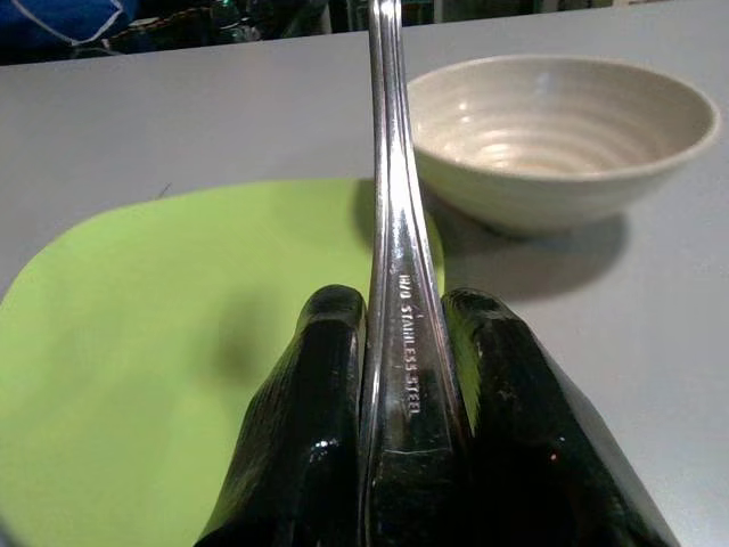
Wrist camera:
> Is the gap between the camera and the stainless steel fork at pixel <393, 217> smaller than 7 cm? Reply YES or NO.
NO
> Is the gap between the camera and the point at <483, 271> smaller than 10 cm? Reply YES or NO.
NO
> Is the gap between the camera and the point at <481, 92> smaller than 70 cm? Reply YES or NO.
YES
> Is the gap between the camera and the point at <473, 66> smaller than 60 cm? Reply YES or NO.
YES
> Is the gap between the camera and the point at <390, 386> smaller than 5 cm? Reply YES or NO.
NO
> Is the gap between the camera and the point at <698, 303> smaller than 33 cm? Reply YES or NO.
YES
